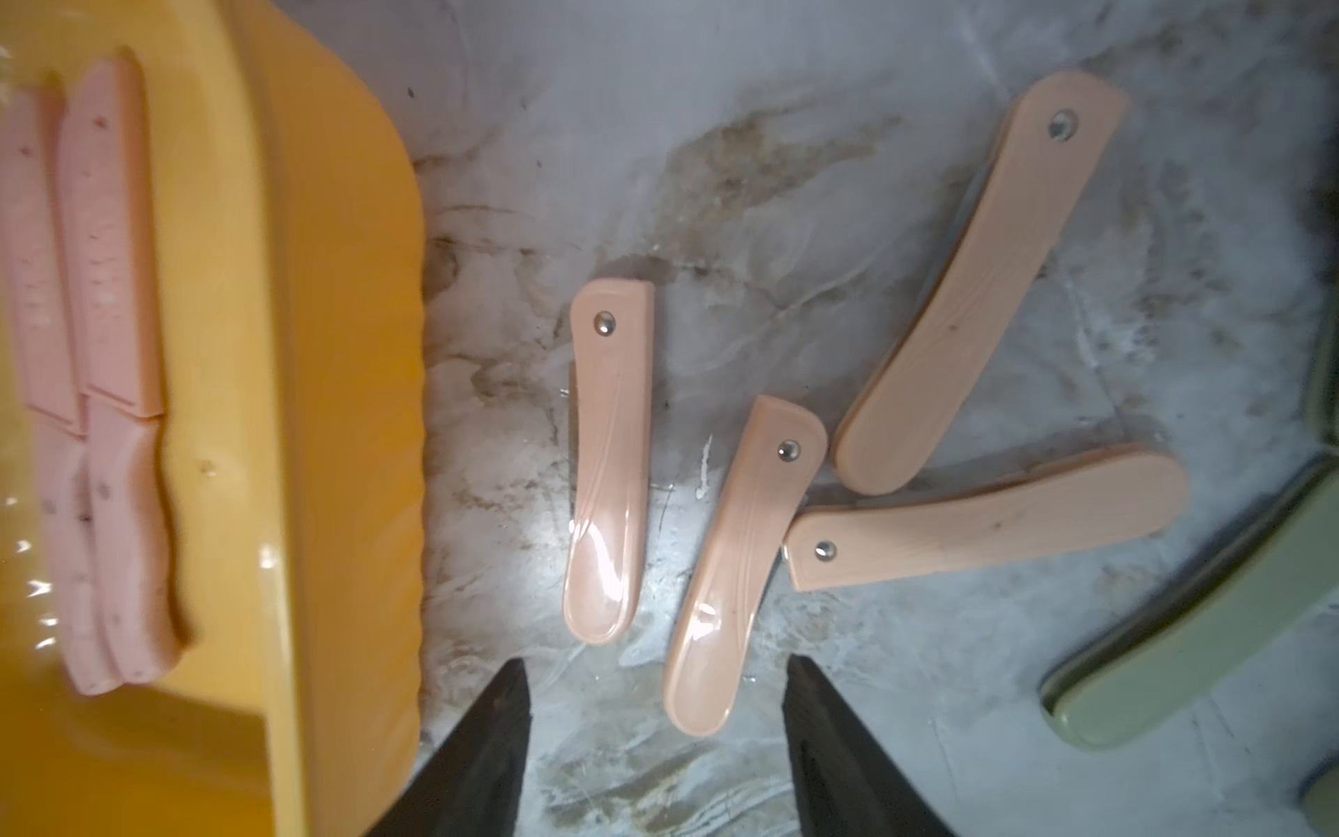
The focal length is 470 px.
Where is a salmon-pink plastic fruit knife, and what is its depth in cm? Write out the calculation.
Location: (616, 303)
Opposite edges: (603, 644), (613, 278)
Span in the image = √((613 − 603)² + (644 − 278)²) = 366 px
Actual span ≈ 9.9 cm
Distance from the camera = focal length × actual span ÷ span in the image = 470 × 9.9 ÷ 366 = 12.7 cm
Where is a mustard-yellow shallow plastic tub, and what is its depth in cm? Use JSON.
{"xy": [272, 739], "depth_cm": 8.2}
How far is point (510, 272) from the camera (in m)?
0.128
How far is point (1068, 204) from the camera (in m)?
0.105
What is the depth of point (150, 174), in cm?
12.5
